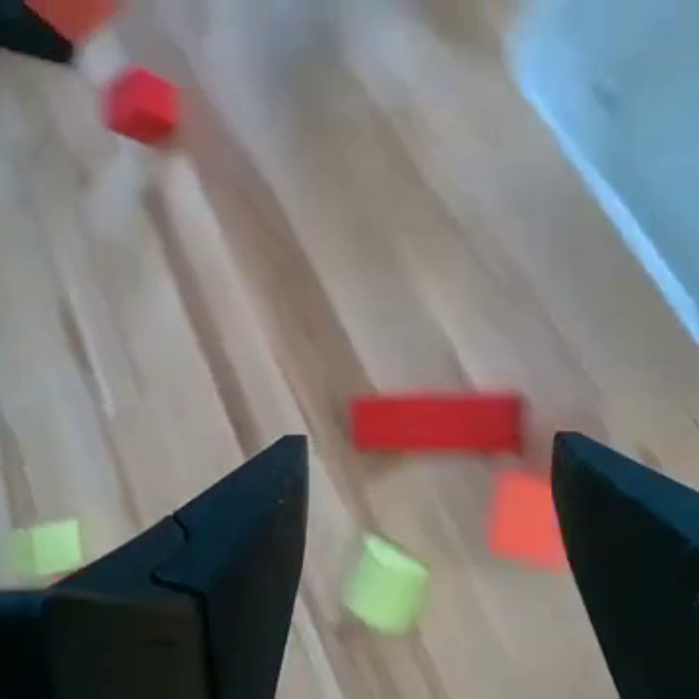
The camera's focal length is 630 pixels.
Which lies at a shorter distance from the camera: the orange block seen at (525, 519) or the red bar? the orange block
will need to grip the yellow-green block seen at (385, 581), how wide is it 3.3 centimeters
